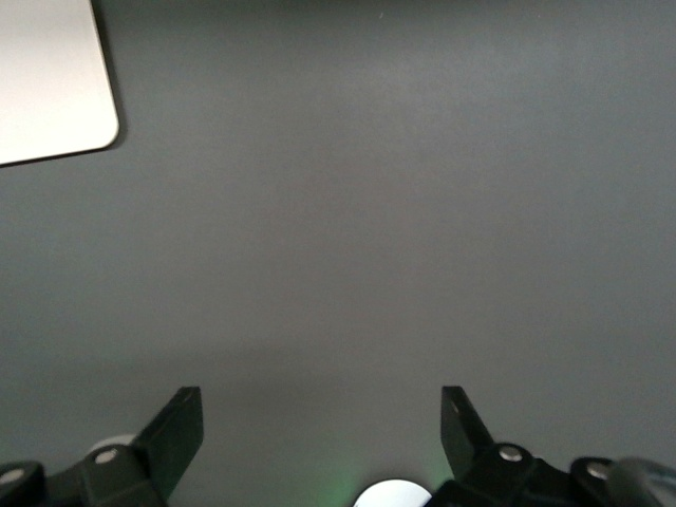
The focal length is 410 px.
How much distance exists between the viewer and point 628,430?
0.660 metres

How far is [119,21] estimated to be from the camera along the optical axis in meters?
0.569

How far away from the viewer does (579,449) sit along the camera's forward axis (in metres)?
0.665

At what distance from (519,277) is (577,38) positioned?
0.352m

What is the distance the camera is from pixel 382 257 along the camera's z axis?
61.8 centimetres

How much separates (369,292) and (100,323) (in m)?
0.422

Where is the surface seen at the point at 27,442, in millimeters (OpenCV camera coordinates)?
(-515, 308, 660)

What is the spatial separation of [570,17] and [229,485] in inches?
35.03

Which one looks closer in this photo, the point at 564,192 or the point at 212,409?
the point at 564,192

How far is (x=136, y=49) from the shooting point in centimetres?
57.4

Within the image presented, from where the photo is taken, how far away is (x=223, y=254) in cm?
61.7

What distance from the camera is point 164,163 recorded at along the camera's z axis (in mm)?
597

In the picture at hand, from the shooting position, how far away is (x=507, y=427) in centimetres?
65.9

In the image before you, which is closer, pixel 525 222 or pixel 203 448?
pixel 525 222

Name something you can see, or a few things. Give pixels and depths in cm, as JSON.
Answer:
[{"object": "tray", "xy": [47, 85], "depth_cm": 58.0}]

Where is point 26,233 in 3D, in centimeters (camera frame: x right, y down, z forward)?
(-48.0, -3.1, 61.2)

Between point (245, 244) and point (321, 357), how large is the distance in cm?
21.2
